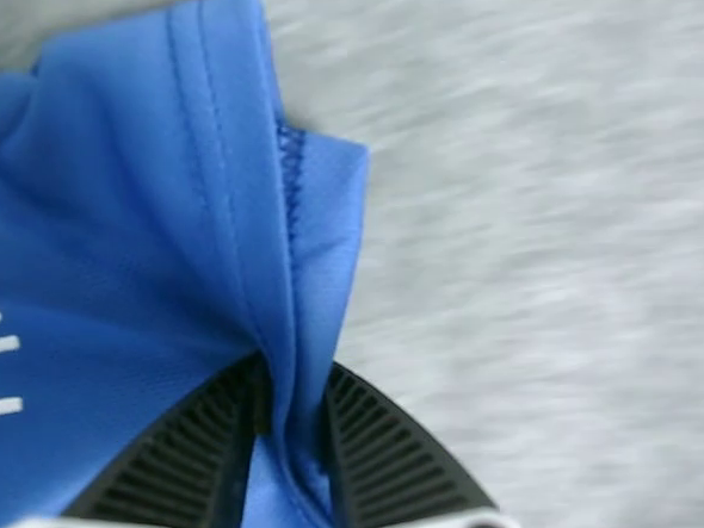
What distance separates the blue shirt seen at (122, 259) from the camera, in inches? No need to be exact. 4 inches
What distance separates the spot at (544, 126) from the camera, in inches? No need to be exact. 5 inches
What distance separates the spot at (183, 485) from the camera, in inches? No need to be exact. 3 inches
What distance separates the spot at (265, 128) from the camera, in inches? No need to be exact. 4 inches
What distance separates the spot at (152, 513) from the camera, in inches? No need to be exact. 3 inches
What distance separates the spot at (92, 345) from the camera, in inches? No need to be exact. 5 inches
